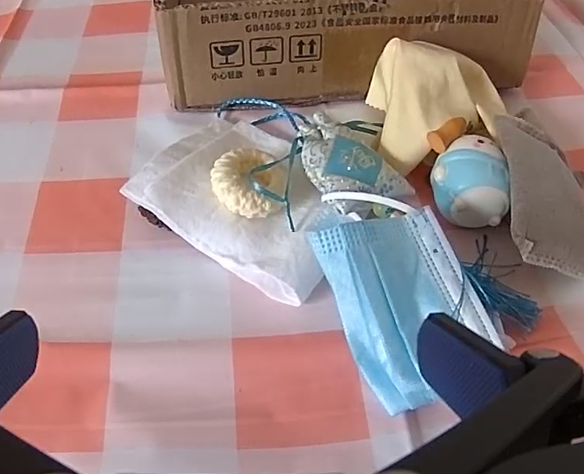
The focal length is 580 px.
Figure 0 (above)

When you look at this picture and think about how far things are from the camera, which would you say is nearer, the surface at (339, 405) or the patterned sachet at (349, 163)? the surface at (339, 405)
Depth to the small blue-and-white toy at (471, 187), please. 29.0 centimetres
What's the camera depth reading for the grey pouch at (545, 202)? 28.6 centimetres
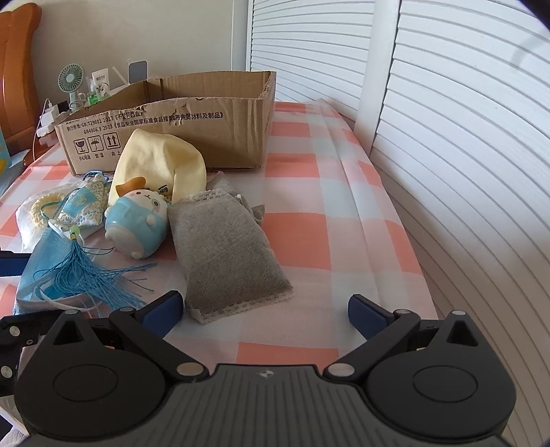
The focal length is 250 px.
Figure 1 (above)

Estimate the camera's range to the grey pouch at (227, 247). 15.2 centimetres
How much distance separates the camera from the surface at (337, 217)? 21.0 centimetres
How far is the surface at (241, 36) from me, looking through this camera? 80.3 centimetres
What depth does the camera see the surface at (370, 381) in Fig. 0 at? 23.9 centimetres
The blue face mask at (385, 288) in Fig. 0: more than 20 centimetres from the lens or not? yes
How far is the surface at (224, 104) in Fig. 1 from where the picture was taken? 20.6 centimetres
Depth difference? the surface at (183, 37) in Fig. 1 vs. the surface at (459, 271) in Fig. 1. 48.6 centimetres
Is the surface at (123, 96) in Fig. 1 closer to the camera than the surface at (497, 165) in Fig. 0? no
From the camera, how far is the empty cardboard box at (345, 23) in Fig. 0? 33.6 centimetres
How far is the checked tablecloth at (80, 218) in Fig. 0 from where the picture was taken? 31.1 centimetres
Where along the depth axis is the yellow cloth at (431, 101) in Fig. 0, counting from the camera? 31.7 centimetres
